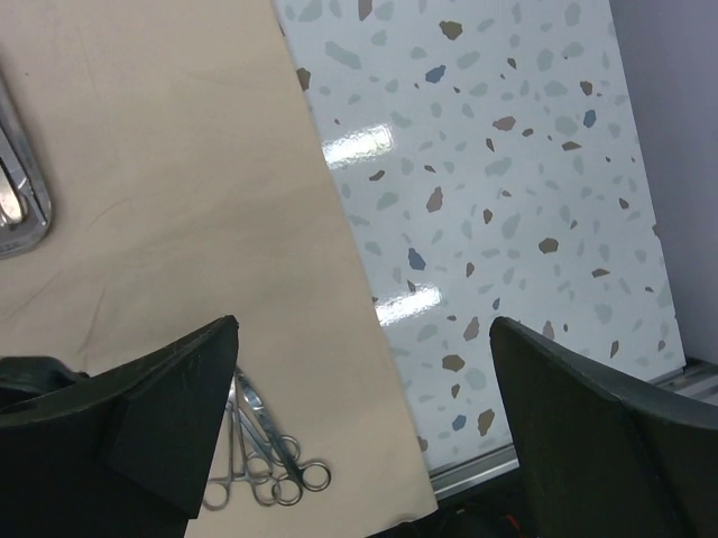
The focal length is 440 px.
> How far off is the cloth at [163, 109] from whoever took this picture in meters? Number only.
0.333
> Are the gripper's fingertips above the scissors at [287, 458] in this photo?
Yes.
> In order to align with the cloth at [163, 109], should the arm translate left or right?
left
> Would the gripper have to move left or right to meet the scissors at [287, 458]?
left
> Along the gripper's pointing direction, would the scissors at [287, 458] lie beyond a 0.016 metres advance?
Yes.
